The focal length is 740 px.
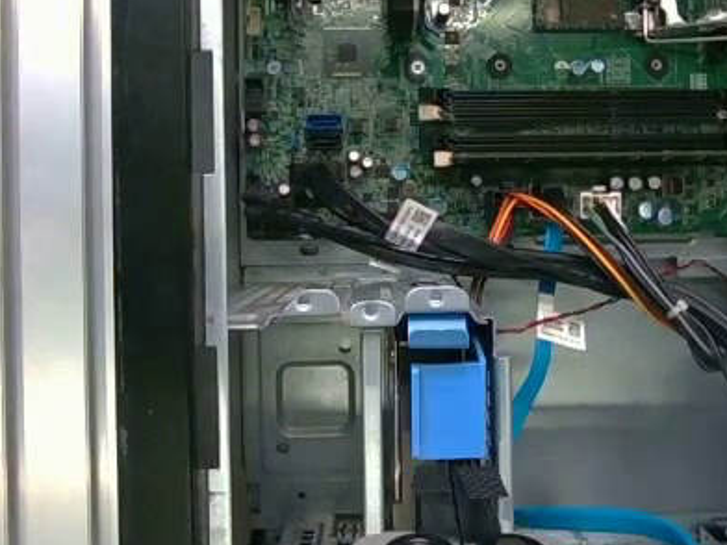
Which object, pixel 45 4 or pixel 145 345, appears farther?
pixel 45 4

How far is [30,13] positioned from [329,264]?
0.191 m

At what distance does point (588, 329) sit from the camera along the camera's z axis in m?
0.363

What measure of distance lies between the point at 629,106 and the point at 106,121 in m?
0.250

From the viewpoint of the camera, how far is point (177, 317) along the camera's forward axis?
188 millimetres

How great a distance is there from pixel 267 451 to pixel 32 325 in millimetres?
129

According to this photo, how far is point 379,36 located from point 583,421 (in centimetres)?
21.2

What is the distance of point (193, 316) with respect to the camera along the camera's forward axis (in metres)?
0.189

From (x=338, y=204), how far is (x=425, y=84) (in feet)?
0.292

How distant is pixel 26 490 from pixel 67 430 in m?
0.035

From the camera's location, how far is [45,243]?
14.35 inches

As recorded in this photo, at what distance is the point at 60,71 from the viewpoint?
35.9 cm

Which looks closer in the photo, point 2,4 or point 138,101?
point 138,101

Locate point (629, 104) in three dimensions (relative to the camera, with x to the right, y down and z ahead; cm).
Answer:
(12.3, -7.8, 33.0)

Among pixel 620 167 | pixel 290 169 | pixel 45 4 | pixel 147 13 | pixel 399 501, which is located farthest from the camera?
pixel 45 4

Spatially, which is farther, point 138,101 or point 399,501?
point 399,501

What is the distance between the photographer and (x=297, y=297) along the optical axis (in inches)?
8.00

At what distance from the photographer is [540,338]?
0.293m

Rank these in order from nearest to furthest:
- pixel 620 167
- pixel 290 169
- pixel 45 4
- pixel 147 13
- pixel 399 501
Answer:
pixel 147 13 → pixel 399 501 → pixel 290 169 → pixel 620 167 → pixel 45 4

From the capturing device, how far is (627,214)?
1.108 ft

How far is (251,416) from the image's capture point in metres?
0.363

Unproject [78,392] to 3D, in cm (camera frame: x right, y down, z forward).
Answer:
(-13.8, 5.7, 37.0)

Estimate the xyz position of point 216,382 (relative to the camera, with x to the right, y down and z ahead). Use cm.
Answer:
(-3.8, 2.8, 19.5)
